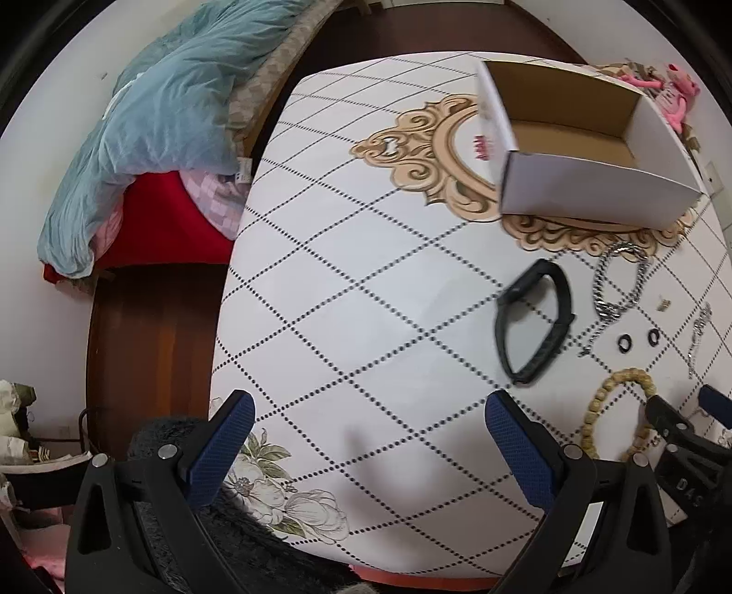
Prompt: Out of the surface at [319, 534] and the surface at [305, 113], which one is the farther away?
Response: The surface at [305, 113]

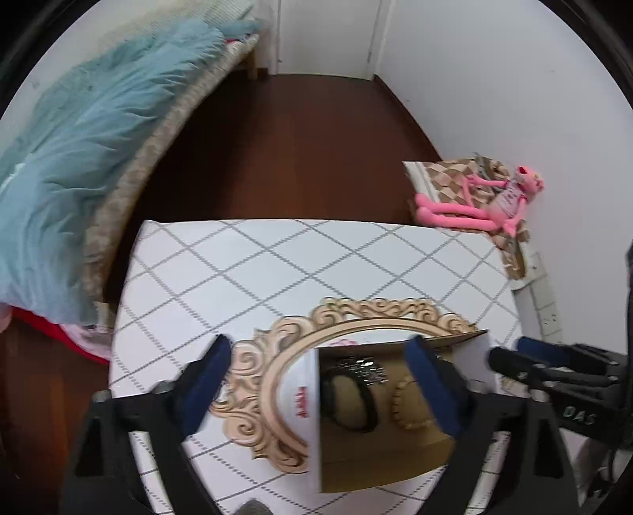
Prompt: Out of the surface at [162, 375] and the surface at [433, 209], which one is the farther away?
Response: The surface at [433, 209]

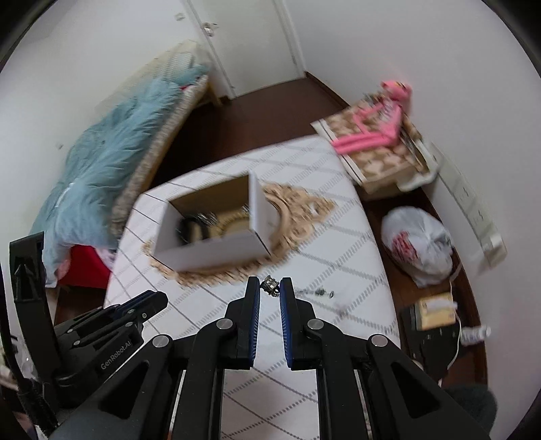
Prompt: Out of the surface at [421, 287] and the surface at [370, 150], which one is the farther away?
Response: The surface at [370, 150]

